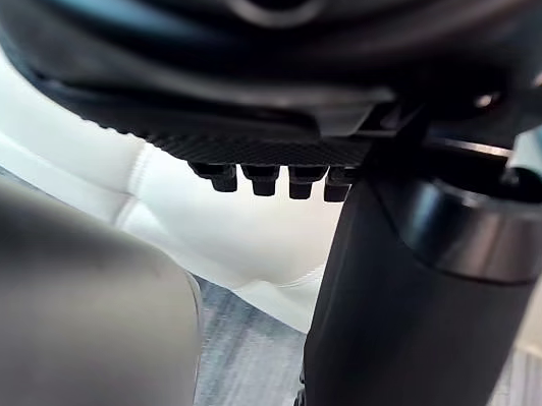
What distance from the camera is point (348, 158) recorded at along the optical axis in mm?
67

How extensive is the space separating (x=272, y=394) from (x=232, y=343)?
140 mm

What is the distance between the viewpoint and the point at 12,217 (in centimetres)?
12.6

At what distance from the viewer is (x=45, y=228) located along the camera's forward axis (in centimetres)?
13.2

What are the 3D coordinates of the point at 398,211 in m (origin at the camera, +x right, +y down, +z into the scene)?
(0.023, 0.001, 0.053)

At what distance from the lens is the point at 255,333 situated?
2.069 ft

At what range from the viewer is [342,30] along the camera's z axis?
0.042 m

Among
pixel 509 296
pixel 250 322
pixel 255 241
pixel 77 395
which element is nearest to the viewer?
pixel 509 296

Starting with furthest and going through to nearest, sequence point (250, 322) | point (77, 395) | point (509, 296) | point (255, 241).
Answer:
point (250, 322), point (255, 241), point (77, 395), point (509, 296)

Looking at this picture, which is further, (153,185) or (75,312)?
(153,185)

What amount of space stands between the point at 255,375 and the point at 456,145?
67.1cm

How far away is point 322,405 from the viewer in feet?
0.240

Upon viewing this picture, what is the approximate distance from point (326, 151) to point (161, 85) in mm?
33

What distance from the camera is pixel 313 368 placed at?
7.8 cm

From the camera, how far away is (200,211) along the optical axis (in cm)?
32.3

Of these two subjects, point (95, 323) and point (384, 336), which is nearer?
point (384, 336)

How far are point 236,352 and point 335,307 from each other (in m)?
0.615

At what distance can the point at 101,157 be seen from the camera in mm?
327

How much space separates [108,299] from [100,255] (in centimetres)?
1.5

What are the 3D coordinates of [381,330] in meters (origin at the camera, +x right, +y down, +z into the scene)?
(0.022, 0.026, 0.057)

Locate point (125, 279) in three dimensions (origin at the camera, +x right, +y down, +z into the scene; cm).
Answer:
(-4.9, 2.6, 10.5)

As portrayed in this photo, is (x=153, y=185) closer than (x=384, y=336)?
No

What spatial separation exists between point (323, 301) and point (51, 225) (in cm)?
12.2
